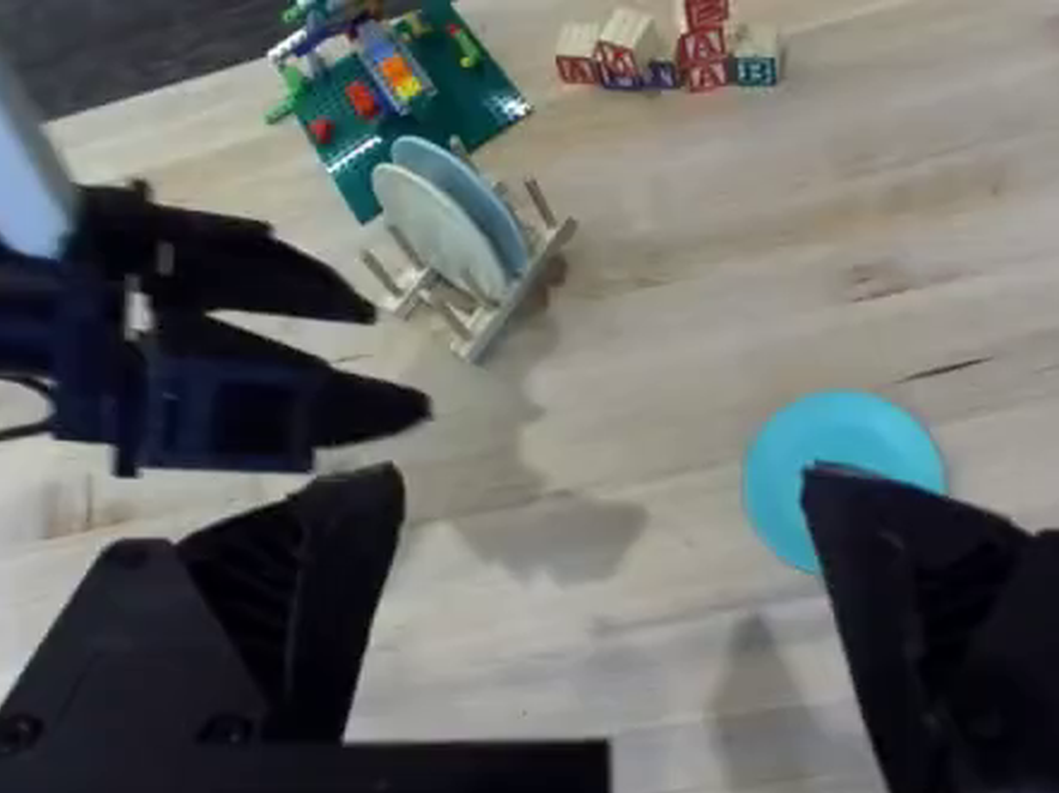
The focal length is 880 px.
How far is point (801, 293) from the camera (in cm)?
57.6
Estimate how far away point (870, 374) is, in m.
0.55
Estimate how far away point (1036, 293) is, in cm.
54.0
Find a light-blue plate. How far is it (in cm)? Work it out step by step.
Pixel: (422, 156)
Opposite edges: (405, 137), (528, 258)
Span in the image = √((528 − 405)² + (258 − 137)²) = 173 px
Physical span ≈ 10.7 cm
Depth = focal length × physical span / span in the image = 880 × 10.7 / 173 = 54.4 cm
